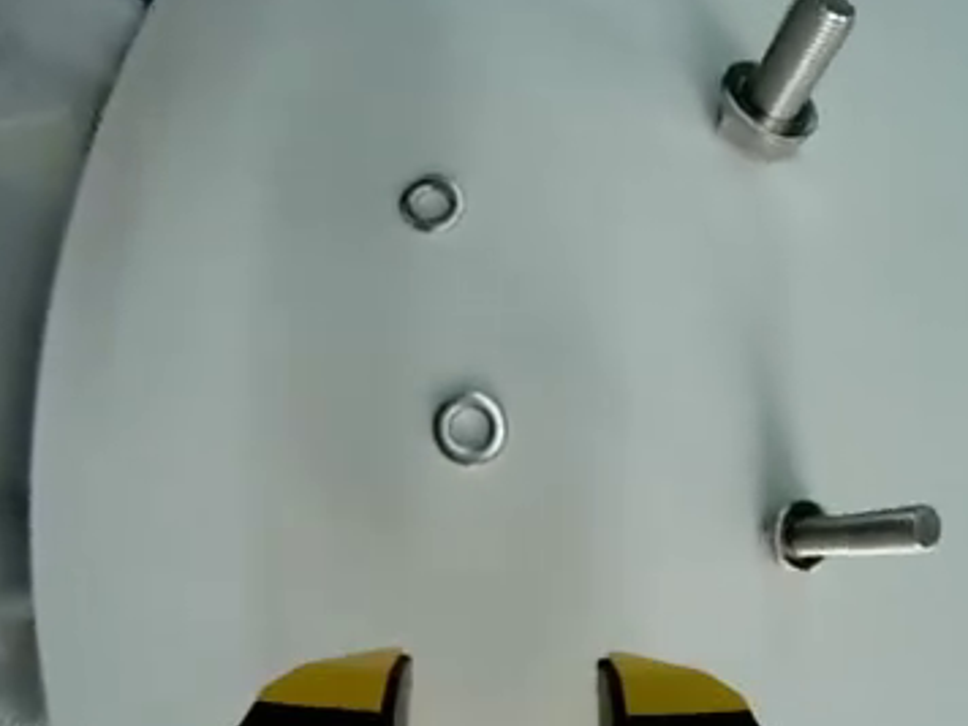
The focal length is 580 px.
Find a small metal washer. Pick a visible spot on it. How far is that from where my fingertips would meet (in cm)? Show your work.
Where the fingertips would meet: pixel (494, 671), depth: about 12.5 cm
Small metal washer: pixel (460, 444), depth: about 15.1 cm
Forward = object depth - fingertip depth = 15.1 - 12.5 = 2.6 cm
Right of the fingertips: about -0.8 cm
Down from the fingertips: about -5.2 cm
Distance = sqrt(forward^2 + right^2 + down^2) = sqrt(2.6^2 + (-0.8)^2 + (-5.2)^2) = 5.9 cm
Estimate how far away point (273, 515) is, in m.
0.15
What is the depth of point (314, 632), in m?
0.14
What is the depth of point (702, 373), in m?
0.15
